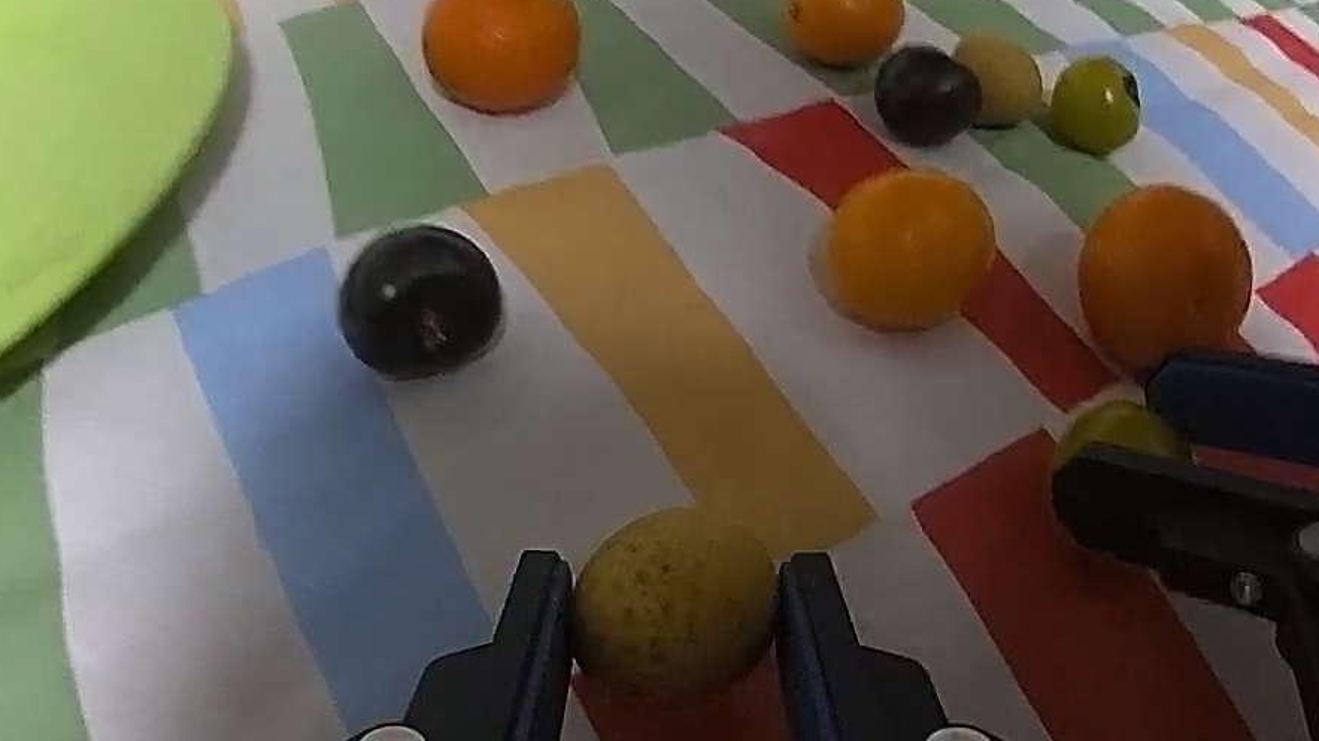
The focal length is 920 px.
Input: To drag the speckled yellow fruit at pixel column 679, row 588 away from the green fruit at pixel column 1094, row 111, should I pull it rightward in the picture?
Output: No.
Input: From the camera's view, which side of the green fruit at pixel column 1094, row 111 should I push, left or right, to slide it toward the speckled yellow fruit at pixel column 679, row 588?
Output: Right.
Input: Suppose the image is mirrored so that its left and right trade places. Is the striped cloth at pixel column 181, row 547 then on the left or right side?
Output: Right.
Input: Assuming identical actual sizes, which would cover fewer pixels: the speckled yellow fruit at pixel column 679, row 588 or the green fruit at pixel column 1094, row 111?
Output: The green fruit.
Input: Would a student be correct in claiming the camera is closer to the green fruit at pixel column 1094, row 111 than to the speckled yellow fruit at pixel column 679, row 588?
Output: No.
Input: In a left-to-right scan of the image, is the striped cloth at pixel column 181, row 547 met after or before the midpoint?
Output: Before.
